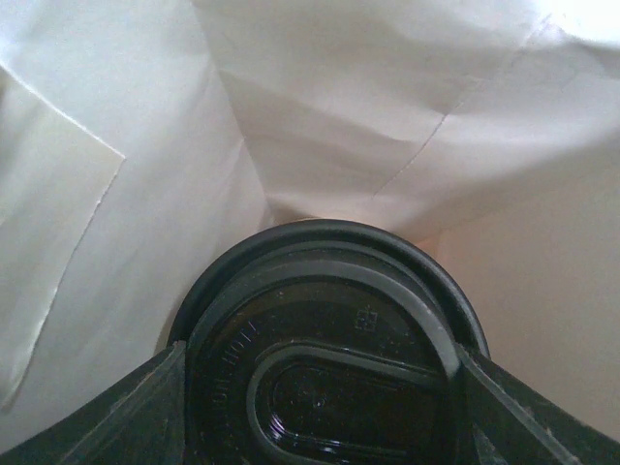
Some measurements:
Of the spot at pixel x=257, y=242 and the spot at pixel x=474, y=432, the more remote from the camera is the spot at pixel x=257, y=242.
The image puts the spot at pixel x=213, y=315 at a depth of 0.09 meters.
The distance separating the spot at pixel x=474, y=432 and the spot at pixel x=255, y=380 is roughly 0.05 meters.
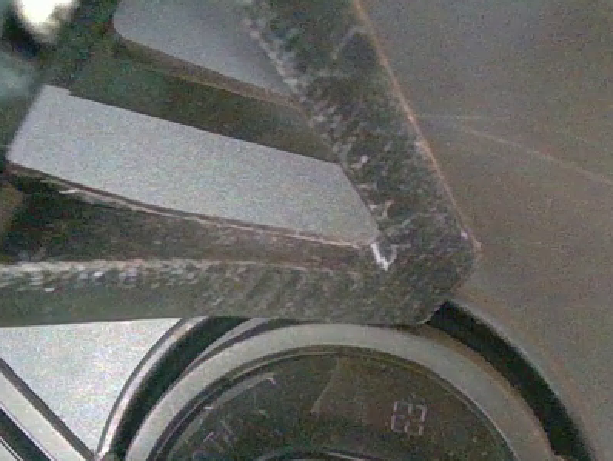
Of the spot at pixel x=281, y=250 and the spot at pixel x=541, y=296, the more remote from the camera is the spot at pixel x=541, y=296.
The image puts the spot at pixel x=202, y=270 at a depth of 0.07 meters.
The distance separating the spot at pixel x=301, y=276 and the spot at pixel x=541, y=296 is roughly 0.15 meters.
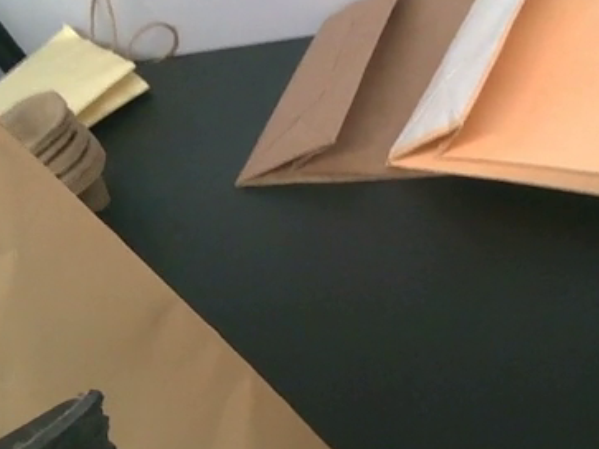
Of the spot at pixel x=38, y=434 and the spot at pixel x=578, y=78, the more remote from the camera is the spot at pixel x=578, y=78.
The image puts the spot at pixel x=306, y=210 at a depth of 0.50 meters.
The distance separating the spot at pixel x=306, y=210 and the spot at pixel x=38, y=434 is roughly 0.42 meters.
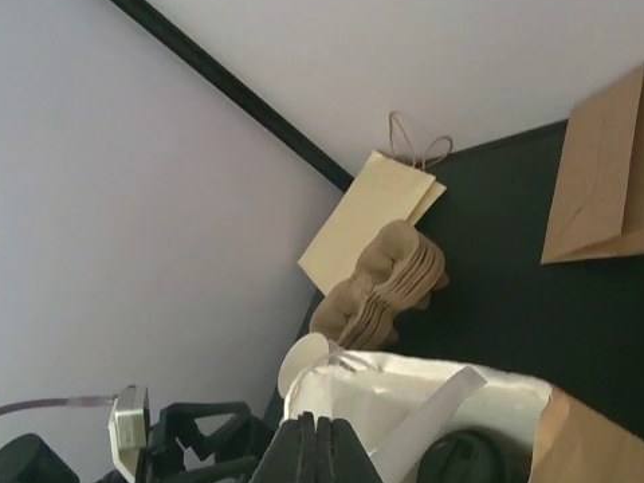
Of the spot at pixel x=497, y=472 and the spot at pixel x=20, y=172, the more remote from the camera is the spot at pixel x=20, y=172.
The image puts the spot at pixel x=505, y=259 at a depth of 0.71 meters.
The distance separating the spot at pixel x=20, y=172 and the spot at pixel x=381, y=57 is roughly 0.58 meters.
